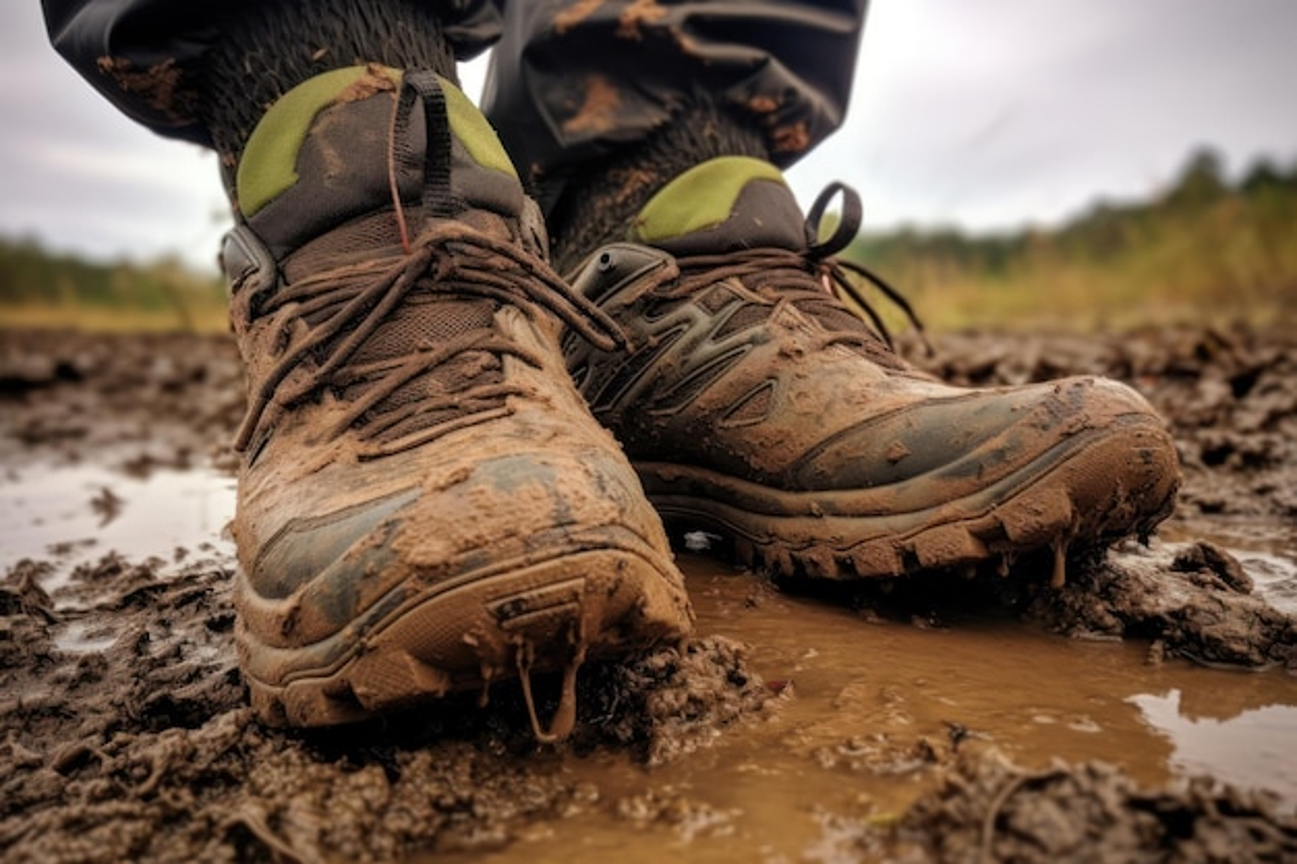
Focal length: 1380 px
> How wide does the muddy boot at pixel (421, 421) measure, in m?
0.109 meters
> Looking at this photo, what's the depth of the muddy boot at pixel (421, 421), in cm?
39.0 centimeters
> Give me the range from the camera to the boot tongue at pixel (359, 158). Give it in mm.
433 millimeters
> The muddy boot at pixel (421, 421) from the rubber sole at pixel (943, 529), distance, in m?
0.168 meters
